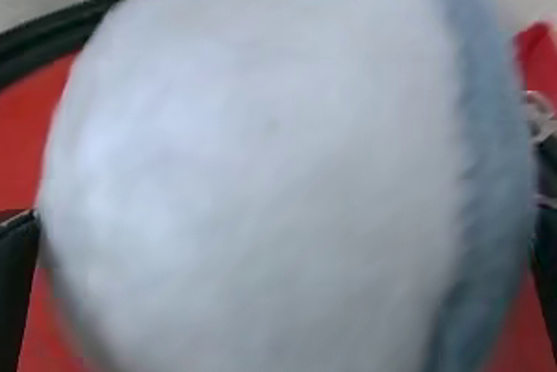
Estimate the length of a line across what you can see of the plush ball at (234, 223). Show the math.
True span ≈ 6.2 cm
Endpoints: (46, 145), (499, 333)
Apparent span = √((499 - 46)² + (333 - 145)²) = 490 px
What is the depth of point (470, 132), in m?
0.083
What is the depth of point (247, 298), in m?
0.078
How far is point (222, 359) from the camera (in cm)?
7.9
